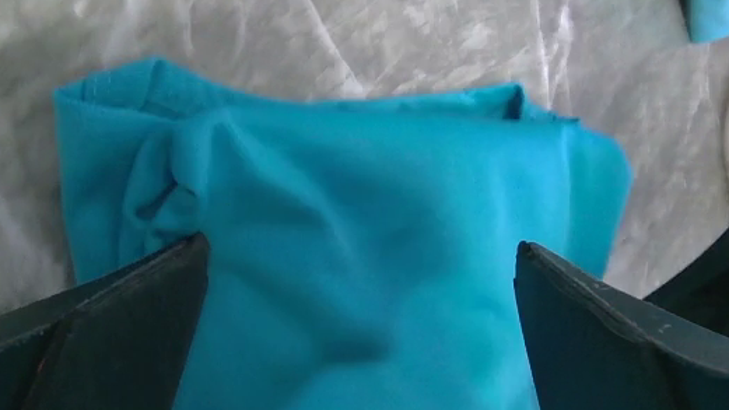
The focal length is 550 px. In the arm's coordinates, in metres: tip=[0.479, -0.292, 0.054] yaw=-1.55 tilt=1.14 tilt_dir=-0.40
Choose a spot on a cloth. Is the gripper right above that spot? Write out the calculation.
Cloth: pixel (356, 385)
Going straight down, the gripper lands at: (316, 250)
Offset right in the image ≈ 0.013 m
Offset up in the image ≈ -0.041 m
Image right, in the arm's axes = (cos(yaw), sin(yaw)) = (cos(-1.55), sin(-1.55)) = (0.021, -1.000)
Image up, in the arm's axes = (-sin(yaw), cos(yaw)) = (1.000, 0.021)
Move = offset right × image right + offset up × image up = 0.013 × (0.021, -1.000) + (-0.041) × (1.000, 0.021) = (-0.041, -0.014) m
New position = tip + move = (0.479, -0.292) + (-0.041, -0.014) = (0.438, -0.306) m
Length of the move = √((-0.041)² + (-0.014)²) = 0.043 m
Lined up (within 0.02 m)? 0.043 ≥ 0.02, so no
